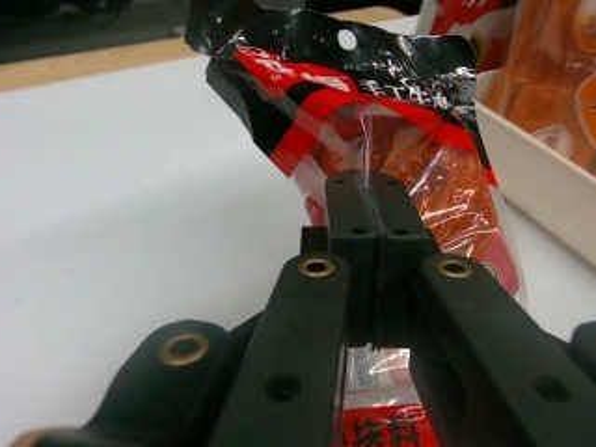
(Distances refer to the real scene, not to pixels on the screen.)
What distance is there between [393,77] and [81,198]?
0.176 metres

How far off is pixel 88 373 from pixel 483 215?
15.5cm

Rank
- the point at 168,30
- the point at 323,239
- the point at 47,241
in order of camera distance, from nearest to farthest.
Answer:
1. the point at 323,239
2. the point at 47,241
3. the point at 168,30

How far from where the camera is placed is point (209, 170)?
0.821 ft

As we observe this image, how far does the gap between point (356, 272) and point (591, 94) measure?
0.762ft

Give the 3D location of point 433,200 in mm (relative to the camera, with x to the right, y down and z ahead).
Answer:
(41, -7, 118)

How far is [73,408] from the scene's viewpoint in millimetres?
152

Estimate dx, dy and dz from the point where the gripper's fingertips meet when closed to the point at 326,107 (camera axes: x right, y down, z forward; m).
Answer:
(-0.006, -0.028, 0.007)

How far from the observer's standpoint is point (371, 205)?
9.8 cm

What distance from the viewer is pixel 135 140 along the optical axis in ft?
0.860

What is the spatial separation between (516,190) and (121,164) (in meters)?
0.242

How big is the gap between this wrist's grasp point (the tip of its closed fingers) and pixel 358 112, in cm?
3.0

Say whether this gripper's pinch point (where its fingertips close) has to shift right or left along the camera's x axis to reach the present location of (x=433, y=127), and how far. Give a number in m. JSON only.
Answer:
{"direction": "right", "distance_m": 0.029}

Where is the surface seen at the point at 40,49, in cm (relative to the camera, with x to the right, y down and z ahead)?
(-96.7, -65.8, 161.1)

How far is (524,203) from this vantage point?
0.808 ft

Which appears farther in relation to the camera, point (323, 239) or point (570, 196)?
point (570, 196)

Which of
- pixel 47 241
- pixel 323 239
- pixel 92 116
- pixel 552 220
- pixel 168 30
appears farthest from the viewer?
pixel 168 30

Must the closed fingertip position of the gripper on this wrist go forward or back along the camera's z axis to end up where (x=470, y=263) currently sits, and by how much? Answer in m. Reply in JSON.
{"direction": "back", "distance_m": 0.031}

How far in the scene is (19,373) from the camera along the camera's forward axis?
0.522ft

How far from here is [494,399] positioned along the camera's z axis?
0.049 meters

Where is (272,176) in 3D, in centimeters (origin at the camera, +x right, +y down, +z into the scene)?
(-1.5, -2.9, 25.4)

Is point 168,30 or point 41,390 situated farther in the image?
point 168,30

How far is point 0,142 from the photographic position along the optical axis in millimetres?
246

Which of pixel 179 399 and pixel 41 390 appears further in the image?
pixel 41 390

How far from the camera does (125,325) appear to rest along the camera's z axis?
177 mm

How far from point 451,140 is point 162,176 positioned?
0.564 feet

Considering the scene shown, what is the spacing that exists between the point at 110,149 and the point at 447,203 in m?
0.210
